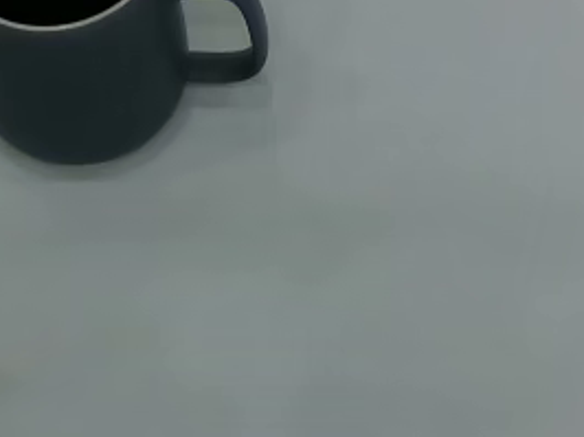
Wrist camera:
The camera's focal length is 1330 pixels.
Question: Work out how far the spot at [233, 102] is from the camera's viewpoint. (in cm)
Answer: 59.8 centimetres

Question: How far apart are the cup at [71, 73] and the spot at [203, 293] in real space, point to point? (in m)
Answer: 0.103 metres

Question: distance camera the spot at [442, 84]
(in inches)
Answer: 23.8 inches

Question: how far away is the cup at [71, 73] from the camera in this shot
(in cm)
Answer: 51.7 centimetres

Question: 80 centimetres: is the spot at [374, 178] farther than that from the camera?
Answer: no

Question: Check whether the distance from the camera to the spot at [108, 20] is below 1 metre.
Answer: yes

